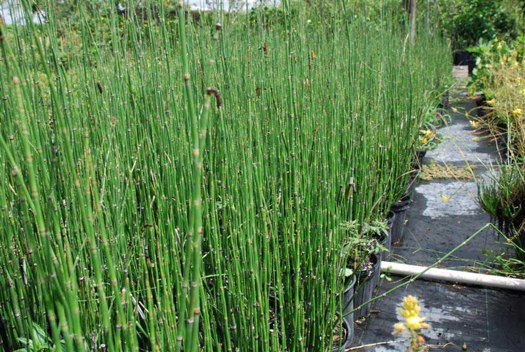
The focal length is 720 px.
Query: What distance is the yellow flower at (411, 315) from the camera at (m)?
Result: around 1.63 m
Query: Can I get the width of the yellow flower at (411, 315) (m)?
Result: around 0.07 m
